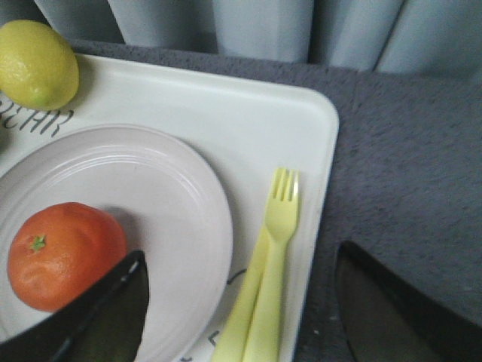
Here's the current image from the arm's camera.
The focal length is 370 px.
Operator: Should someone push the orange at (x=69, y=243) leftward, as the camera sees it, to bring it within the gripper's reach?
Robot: no
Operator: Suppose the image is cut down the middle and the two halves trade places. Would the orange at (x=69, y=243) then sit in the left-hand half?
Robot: no
